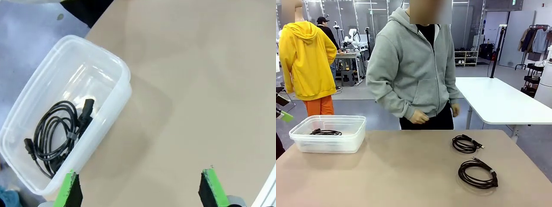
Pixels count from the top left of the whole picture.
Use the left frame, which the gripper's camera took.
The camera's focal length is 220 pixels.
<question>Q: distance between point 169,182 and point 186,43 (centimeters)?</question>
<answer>33.9 cm</answer>
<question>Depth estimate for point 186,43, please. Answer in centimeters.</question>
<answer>52.1 cm</answer>
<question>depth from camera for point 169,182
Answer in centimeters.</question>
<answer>43.5 cm</answer>
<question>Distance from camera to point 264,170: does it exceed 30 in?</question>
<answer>no</answer>
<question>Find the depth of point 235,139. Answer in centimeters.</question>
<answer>42.7 cm</answer>
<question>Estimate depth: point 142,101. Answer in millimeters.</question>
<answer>504 mm</answer>
